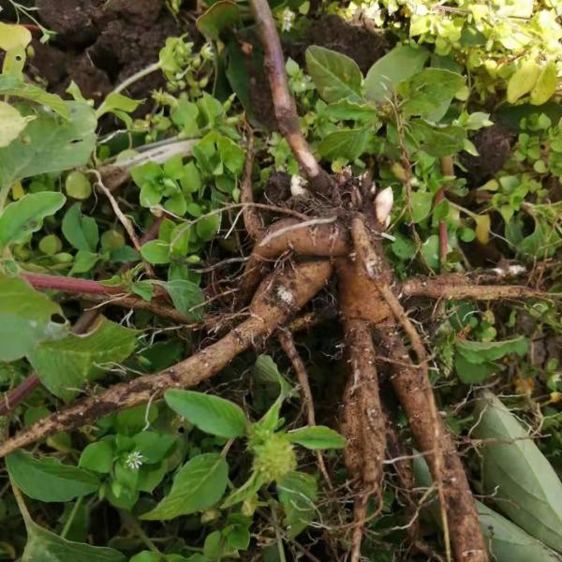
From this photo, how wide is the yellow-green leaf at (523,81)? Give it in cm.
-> 1.3 cm.
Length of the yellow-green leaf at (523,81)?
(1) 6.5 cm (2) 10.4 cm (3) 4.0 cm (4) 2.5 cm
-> 4
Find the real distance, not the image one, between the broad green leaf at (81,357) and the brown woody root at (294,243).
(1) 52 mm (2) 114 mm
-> 2
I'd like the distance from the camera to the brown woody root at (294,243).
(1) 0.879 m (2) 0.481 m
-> 2
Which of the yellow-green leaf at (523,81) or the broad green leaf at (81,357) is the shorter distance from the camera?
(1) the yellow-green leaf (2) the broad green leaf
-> 2
